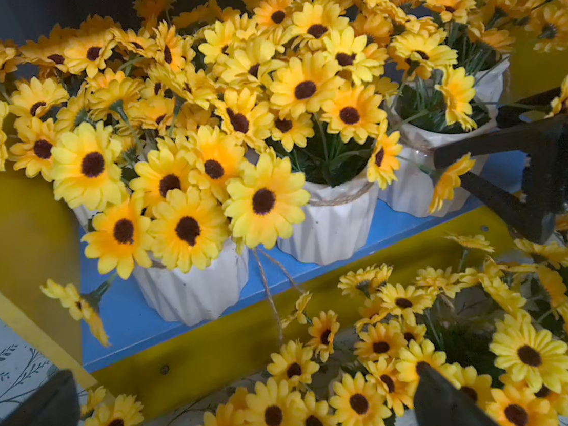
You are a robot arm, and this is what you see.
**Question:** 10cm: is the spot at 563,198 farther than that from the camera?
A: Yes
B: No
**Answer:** A: Yes

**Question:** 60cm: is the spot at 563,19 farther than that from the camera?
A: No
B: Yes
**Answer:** A: No

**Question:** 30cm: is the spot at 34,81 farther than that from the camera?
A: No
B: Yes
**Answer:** A: No

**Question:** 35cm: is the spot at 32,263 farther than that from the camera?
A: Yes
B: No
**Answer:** B: No

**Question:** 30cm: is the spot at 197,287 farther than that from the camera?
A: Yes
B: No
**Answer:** B: No

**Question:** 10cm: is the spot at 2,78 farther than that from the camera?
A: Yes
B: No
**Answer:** A: Yes

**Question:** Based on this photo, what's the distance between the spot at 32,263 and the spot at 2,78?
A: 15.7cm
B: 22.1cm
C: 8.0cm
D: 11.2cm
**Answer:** D: 11.2cm

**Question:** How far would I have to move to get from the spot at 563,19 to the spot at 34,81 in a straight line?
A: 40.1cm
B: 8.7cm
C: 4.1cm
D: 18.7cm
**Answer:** A: 40.1cm

